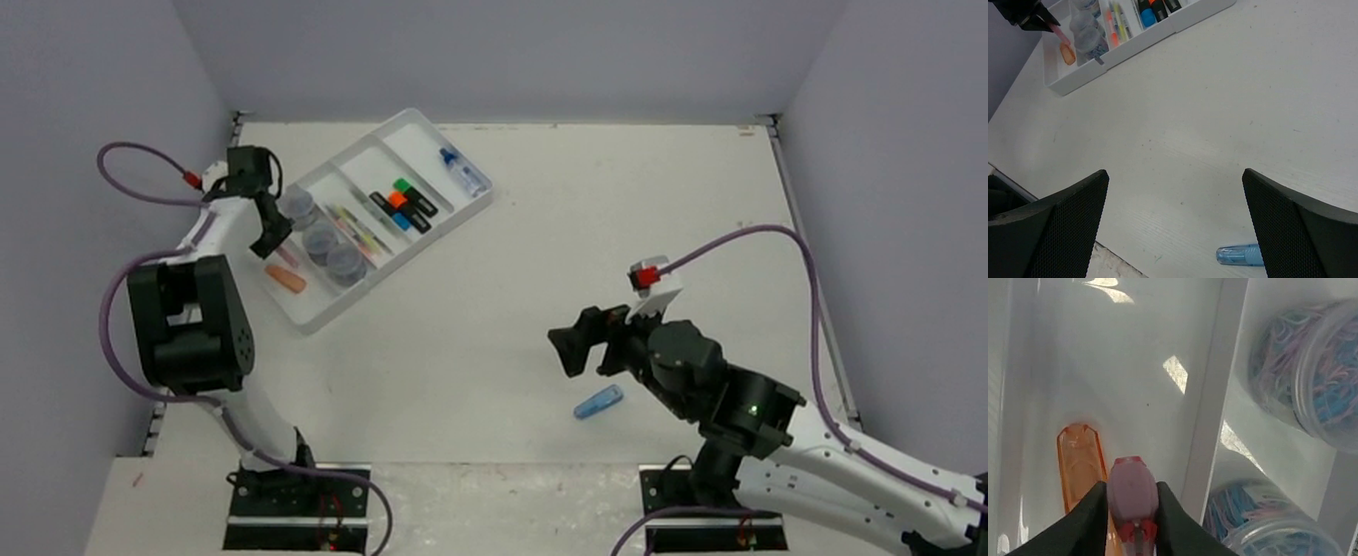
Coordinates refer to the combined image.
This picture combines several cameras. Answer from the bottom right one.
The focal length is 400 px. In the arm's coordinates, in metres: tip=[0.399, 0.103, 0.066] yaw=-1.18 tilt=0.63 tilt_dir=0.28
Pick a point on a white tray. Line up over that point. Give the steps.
White tray: pixel (1216, 402)
Where the gripper would land: (1127, 510)
Error right in the picture ≈ 0.041 m
Error up in the picture ≈ 0.037 m
Picture right, in the arm's axes = (cos(yaw), sin(yaw)) = (cos(-1.18), sin(-1.18)) = (0.381, -0.925)
Picture up, in the arm's axes = (-sin(yaw), cos(yaw)) = (0.925, 0.381)
Move = error right × picture right + error up × picture up = 0.041 × (0.381, -0.925) + 0.037 × (0.925, 0.381) = (0.050, -0.024) m
Target = tip + move = (0.399, 0.103) + (0.050, -0.024) = (0.449, 0.079) m
Length of the move = √(0.050² + (-0.024)²) = 0.055 m
Lined up before the move (within 0.02 m)? 0.055 ≥ 0.02, so no
